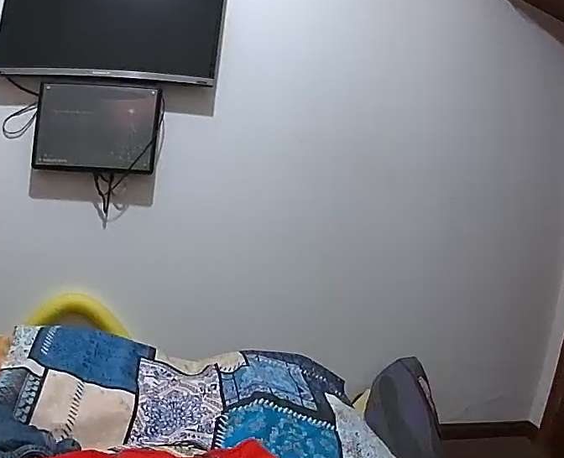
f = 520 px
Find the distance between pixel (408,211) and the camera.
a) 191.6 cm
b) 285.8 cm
a
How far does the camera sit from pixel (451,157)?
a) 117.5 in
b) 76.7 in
b
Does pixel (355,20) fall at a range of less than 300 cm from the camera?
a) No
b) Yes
b
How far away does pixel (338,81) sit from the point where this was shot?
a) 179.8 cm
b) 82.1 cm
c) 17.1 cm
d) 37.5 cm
a
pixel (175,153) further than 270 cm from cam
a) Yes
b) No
b
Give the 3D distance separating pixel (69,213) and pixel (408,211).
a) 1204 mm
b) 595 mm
a
